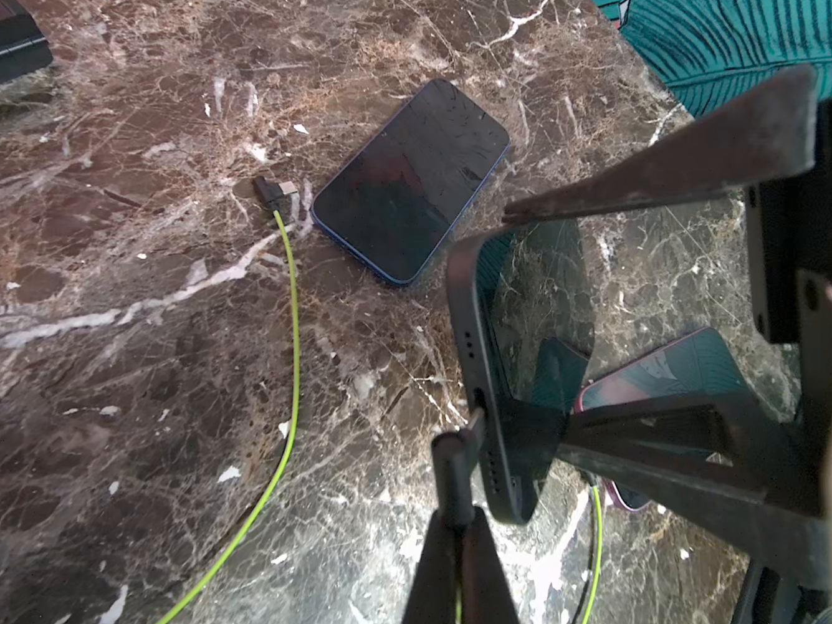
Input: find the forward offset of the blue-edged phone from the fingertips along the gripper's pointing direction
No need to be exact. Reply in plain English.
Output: The blue-edged phone: 189 millimetres.
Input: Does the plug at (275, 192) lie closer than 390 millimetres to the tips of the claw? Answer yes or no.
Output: yes
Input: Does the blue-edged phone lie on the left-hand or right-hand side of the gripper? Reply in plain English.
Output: That's left.
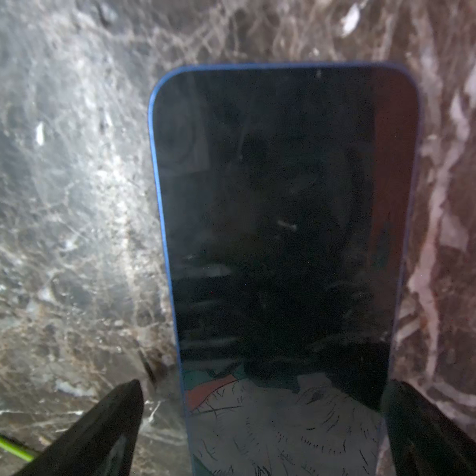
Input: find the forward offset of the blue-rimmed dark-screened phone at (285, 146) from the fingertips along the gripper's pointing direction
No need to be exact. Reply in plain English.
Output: The blue-rimmed dark-screened phone: 19 millimetres.
